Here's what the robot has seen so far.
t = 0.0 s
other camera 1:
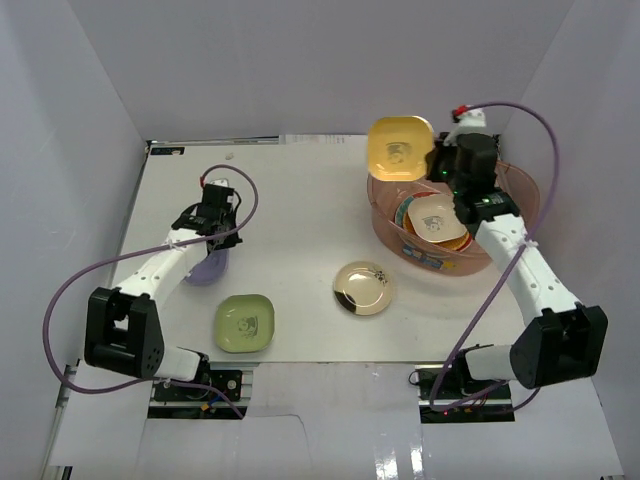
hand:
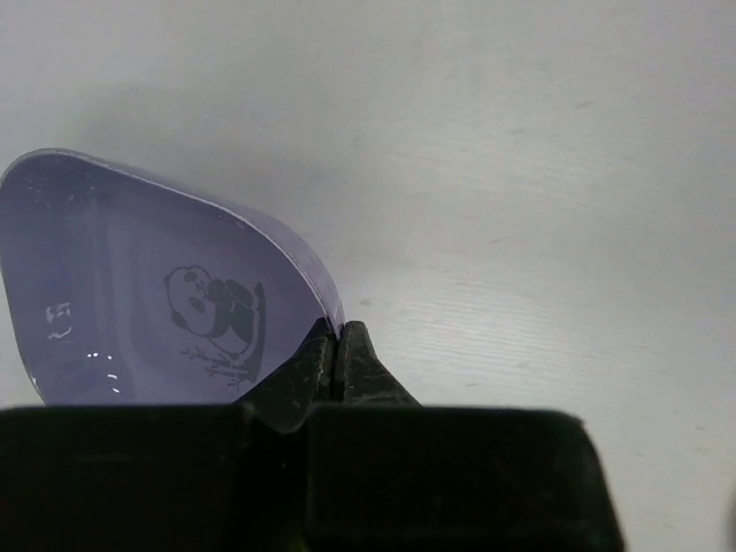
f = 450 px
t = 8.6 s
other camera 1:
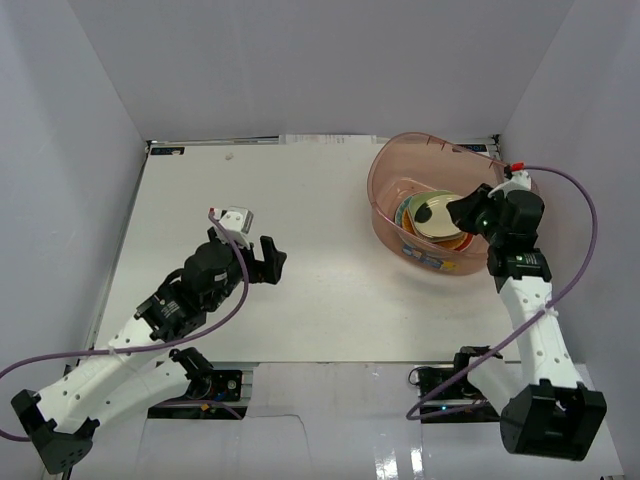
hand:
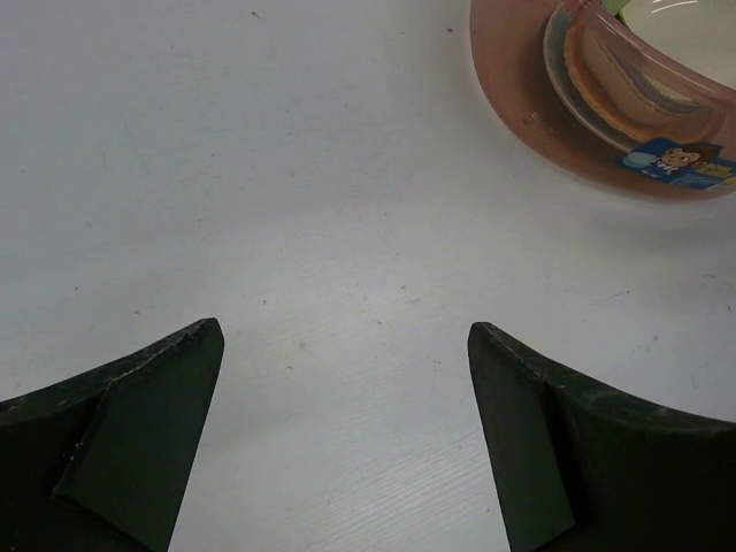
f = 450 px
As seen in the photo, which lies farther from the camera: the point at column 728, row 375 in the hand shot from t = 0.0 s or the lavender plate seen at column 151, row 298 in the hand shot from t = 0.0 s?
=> point at column 728, row 375 in the hand shot from t = 0.0 s
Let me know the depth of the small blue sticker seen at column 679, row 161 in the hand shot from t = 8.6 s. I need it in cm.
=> 38.4
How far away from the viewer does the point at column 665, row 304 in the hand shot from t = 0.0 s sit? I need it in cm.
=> 24.2
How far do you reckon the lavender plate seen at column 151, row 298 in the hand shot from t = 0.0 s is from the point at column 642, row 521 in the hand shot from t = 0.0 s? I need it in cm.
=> 30.7
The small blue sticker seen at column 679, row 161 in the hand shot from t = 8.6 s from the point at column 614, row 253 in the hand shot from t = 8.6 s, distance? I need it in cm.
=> 9.7
